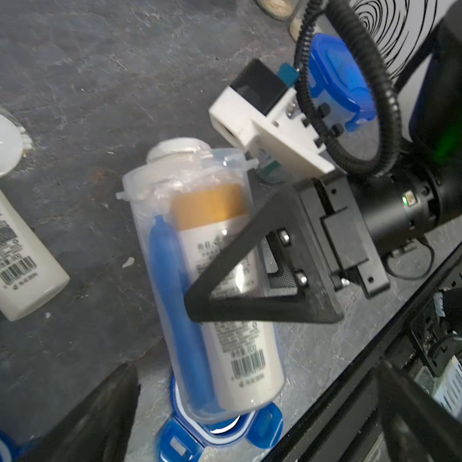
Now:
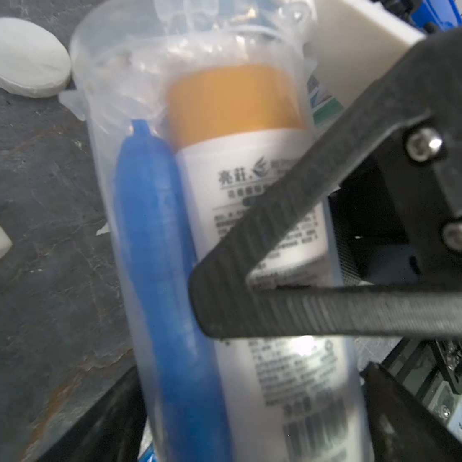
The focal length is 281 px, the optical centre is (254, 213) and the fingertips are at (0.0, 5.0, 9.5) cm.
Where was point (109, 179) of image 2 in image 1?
[146, 244]
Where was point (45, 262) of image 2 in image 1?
[90, 290]
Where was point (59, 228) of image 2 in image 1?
[97, 265]
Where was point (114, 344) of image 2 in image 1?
[140, 344]
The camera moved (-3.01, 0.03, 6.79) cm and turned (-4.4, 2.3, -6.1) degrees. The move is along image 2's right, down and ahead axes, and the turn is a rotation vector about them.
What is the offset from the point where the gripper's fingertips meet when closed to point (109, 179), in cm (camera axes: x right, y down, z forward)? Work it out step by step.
Same point in image 1: (146, 244)
Lens distortion: small, but non-square pixels can throw off triangulation
Estimated depth: about 7.9 cm
Right of the camera = (x - centre x) * depth / focal length = (109 - 254) * 7.9 / 281 = -4.1 cm
Down from the camera = (y - centre y) * depth / focal length = (179 - 213) * 7.9 / 281 = -1.0 cm
From the fingertips = (right, down, depth) - fingertips = (-4.1, -1.0, 7.9) - (0.0, 5.0, 9.5) = (-4.1, -6.0, -1.6) cm
Between the fingers? no
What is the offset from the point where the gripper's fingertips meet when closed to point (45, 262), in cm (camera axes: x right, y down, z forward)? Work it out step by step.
Same point in image 1: (90, 290)
Lens distortion: small
With the camera's turn undone = (90, 290) rotated by (4.4, -2.3, 6.1) degrees = (71, 250)
Shift in x = 71 - 45 = 26 px
Pixels from centre = 71 - 254 = -183 px
Depth = (focal length * move right - pixels from centre * move ahead) / shift = (281 * (-3.01) - (-183) * 6.79) / 26 = (-845.81 - (-1242.57)) / 26 = 396.76 / 26 = 15.3 cm
Right of the camera: about -11.4 cm
Down from the camera: about 2.5 cm
From the fingertips = (right, down, depth) - fingertips = (-11.4, 2.5, 15.3) - (0.0, 5.0, 9.5) = (-11.4, -2.5, 5.8) cm
Between the fingers? no
